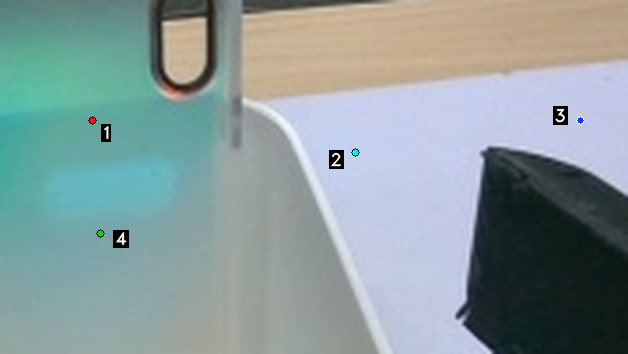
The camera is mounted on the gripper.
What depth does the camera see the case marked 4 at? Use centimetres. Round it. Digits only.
21
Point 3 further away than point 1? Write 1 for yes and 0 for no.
1
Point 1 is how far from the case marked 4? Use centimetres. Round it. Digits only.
4
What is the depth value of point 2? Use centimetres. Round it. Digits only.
35
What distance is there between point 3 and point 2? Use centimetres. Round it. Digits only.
12
